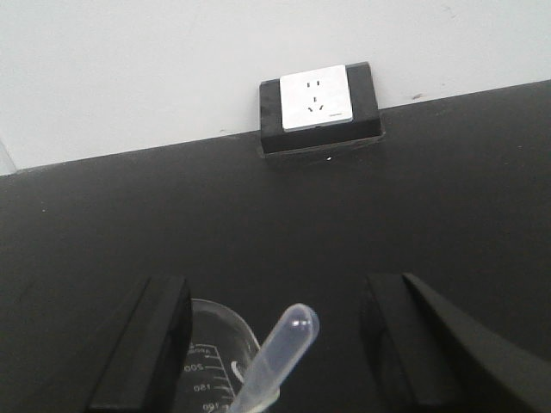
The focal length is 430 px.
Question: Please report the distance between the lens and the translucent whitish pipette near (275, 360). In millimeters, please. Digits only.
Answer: 137

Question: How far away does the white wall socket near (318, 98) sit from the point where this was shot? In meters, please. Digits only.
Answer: 0.536

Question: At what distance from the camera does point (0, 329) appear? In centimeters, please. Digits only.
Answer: 37.6

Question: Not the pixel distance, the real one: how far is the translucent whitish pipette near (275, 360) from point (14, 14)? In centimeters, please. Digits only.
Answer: 62.9

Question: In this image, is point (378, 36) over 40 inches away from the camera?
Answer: no

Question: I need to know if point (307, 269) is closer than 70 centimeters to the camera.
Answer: yes

